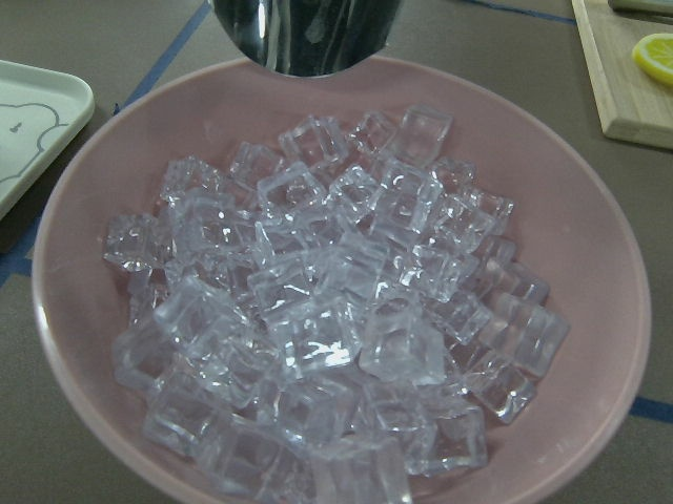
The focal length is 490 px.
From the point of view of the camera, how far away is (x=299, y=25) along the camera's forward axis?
0.681ft

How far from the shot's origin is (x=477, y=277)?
8.43 inches

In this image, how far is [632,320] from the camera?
159 mm

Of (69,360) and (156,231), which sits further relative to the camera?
(156,231)

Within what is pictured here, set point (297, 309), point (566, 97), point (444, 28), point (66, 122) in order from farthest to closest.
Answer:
point (444, 28)
point (566, 97)
point (66, 122)
point (297, 309)

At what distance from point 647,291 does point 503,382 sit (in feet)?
0.197

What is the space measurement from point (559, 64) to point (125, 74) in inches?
14.12

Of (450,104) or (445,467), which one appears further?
(450,104)

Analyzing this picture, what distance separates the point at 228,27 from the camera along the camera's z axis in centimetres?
21.7

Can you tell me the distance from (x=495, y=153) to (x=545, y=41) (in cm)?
29.4

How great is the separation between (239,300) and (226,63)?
0.109m

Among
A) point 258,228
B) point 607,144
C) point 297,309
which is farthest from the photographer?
point 607,144

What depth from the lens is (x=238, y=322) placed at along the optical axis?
6.76 inches

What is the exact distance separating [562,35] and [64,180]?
0.458 metres

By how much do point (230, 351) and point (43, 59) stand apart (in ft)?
1.067

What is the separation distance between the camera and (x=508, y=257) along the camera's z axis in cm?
22.0

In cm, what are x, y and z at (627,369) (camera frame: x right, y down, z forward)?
(8.7, 3.4, 14.7)

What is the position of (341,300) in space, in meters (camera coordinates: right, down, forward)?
(0.002, 0.017, 0.184)

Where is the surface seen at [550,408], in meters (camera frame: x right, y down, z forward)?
(0.074, 0.054, 0.170)

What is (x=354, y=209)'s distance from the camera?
0.214 m

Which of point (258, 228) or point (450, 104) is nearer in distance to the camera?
point (258, 228)

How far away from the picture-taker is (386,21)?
0.216m

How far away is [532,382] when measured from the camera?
0.620 feet
